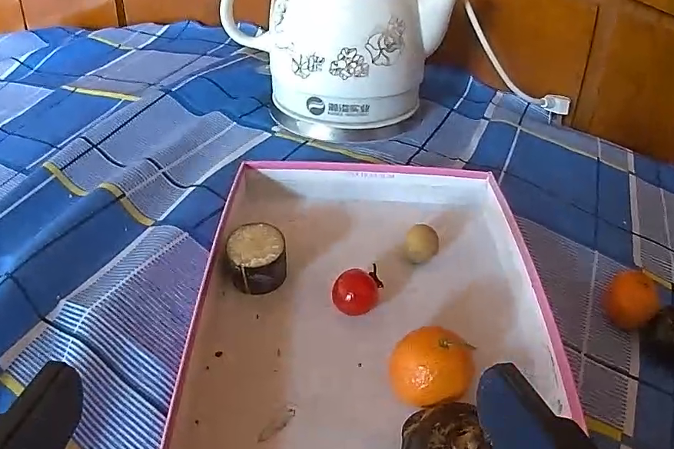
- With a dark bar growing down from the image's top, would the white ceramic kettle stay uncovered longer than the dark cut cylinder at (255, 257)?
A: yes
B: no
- B
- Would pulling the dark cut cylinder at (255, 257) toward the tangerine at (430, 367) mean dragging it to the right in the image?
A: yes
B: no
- A
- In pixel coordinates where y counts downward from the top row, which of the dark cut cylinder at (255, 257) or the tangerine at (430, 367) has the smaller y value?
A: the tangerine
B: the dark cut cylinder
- B
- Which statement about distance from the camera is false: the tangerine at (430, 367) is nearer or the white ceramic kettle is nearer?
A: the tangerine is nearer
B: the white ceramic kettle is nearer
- B
